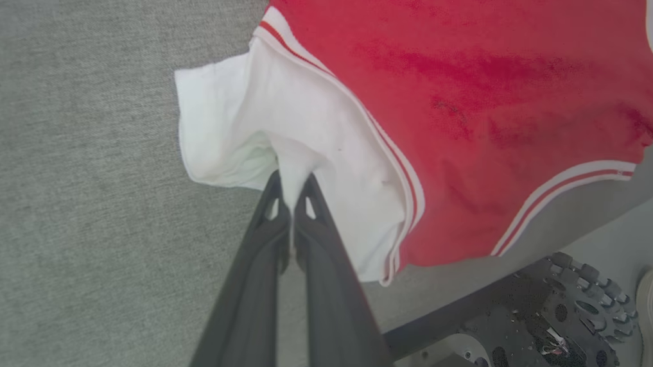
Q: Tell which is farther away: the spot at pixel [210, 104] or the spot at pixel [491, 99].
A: The spot at pixel [491, 99]
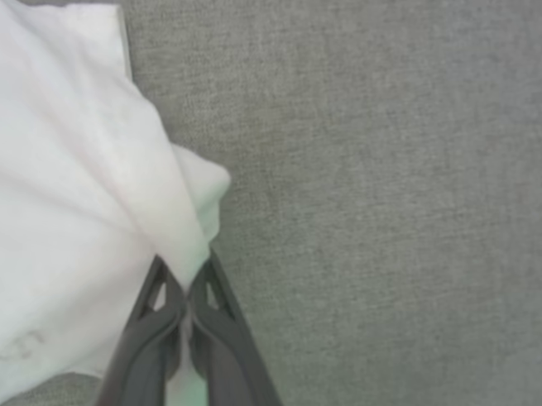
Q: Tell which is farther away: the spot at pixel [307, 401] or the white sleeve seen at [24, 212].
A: The spot at pixel [307, 401]
